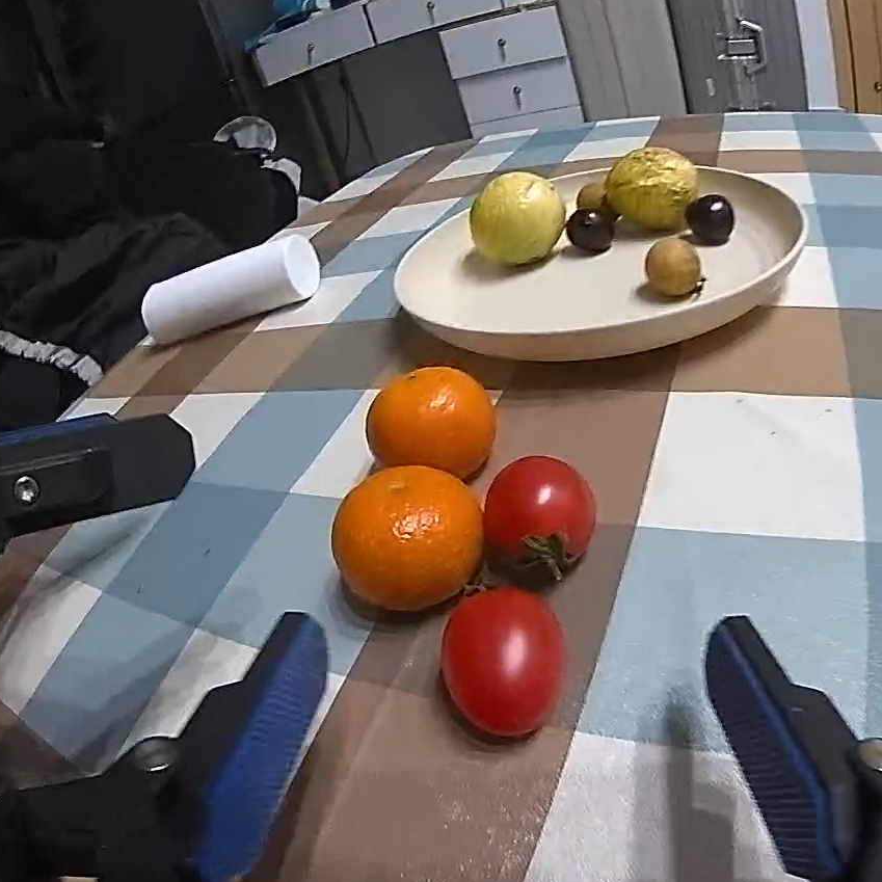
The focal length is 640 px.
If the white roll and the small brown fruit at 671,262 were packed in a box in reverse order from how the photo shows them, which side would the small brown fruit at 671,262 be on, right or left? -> Left.
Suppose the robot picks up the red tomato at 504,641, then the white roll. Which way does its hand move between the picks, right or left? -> Left.
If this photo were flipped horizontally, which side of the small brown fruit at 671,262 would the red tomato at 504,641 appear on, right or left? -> Right.
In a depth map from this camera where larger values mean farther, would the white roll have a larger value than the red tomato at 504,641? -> Yes.
